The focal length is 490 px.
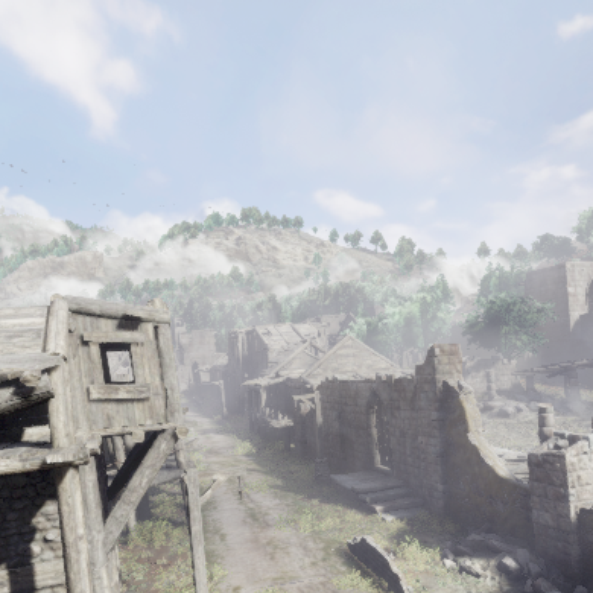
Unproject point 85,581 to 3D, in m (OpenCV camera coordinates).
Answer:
(-3.77, 5.11, 7.72)

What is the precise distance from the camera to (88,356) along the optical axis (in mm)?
10543

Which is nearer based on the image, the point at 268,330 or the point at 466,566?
the point at 466,566

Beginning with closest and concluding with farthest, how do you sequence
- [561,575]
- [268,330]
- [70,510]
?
1. [70,510]
2. [561,575]
3. [268,330]

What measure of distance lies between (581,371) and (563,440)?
32.6m

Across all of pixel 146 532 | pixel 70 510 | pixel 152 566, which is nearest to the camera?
pixel 70 510

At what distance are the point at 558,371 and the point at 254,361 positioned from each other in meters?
34.6

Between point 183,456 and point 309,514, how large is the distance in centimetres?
570

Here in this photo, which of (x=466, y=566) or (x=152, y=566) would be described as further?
(x=152, y=566)

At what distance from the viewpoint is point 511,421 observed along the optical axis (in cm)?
3207

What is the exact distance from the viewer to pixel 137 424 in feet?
35.0

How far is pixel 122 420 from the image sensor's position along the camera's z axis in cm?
1057

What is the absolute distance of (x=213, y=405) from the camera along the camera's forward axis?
70.2 m

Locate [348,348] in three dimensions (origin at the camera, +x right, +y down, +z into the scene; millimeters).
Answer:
(4098, 4544, 39731)

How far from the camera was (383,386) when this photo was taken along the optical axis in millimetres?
23215

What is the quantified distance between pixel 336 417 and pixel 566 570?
567 inches

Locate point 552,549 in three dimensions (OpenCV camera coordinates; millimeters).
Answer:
(7587, 7616, 14273)

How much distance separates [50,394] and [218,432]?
39.7 meters

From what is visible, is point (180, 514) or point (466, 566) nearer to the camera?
point (466, 566)

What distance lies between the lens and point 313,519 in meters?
19.3

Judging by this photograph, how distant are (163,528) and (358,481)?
30.9 ft

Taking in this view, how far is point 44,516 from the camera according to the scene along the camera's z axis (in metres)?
9.51

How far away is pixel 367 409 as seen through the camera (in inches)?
974
